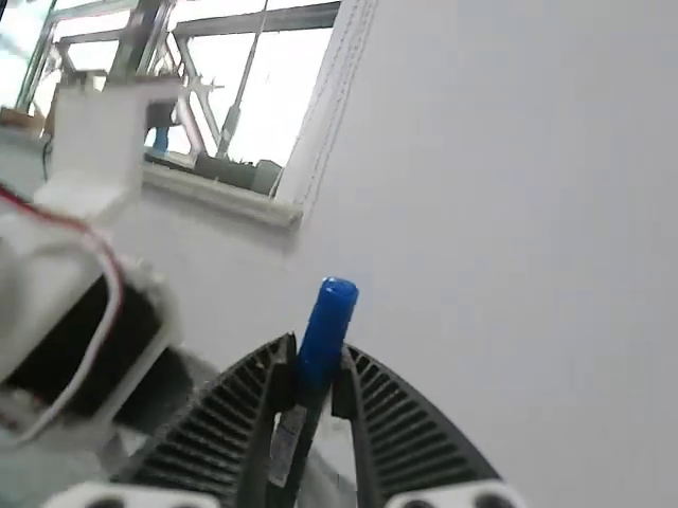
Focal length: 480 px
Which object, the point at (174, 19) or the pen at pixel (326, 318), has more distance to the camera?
the point at (174, 19)
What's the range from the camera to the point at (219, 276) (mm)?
653 mm
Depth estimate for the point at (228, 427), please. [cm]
9 cm
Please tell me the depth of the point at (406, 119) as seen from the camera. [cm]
54 cm
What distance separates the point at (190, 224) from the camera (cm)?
72 cm
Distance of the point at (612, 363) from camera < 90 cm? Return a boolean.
true
